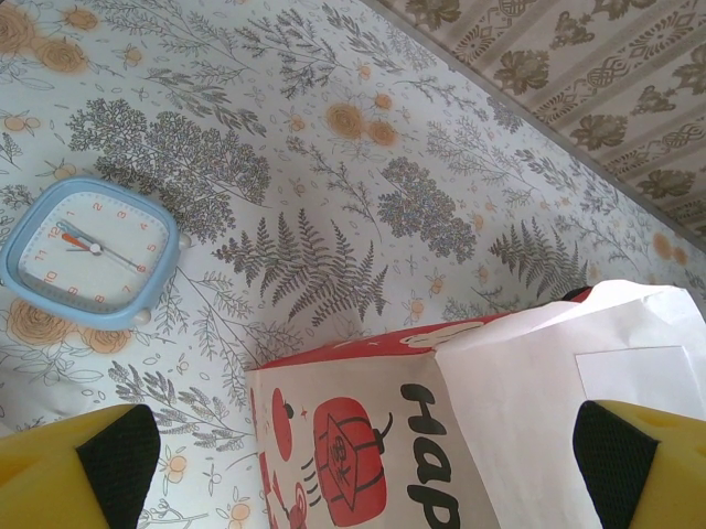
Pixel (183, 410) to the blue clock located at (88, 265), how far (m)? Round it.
Approximately 0.12 meters.
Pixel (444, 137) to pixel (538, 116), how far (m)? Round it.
Approximately 0.19 meters.
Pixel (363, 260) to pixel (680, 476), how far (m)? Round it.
Approximately 0.34 meters.
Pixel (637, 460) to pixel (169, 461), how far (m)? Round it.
Approximately 0.31 meters.
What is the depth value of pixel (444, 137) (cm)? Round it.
Approximately 48 centimeters.
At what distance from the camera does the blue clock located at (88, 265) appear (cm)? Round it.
Approximately 28 centimeters.
